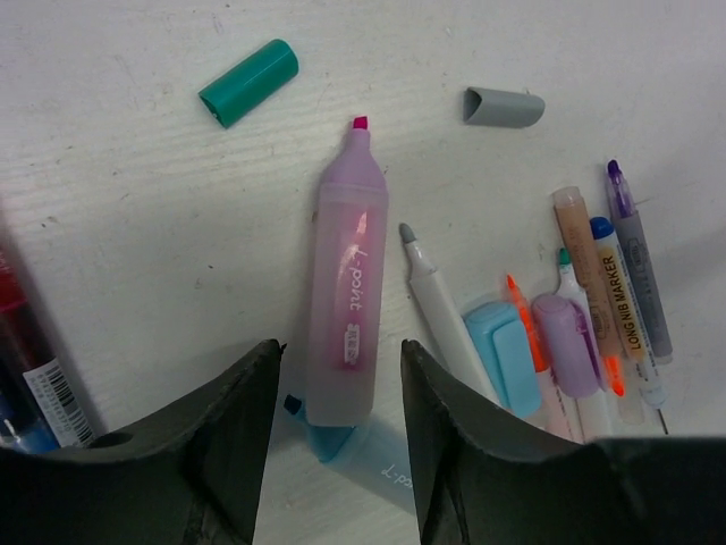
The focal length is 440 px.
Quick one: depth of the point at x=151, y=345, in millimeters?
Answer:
Close to 139 mm.
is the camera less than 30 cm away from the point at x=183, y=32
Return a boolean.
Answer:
True
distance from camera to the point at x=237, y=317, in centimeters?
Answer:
It's about 14.8 cm away.
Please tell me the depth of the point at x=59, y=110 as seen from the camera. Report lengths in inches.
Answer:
Roughly 4.8 in from the viewpoint.
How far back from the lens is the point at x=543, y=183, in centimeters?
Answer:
That's 18.6 cm.
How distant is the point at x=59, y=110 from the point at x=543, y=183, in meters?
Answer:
0.173 m or so.
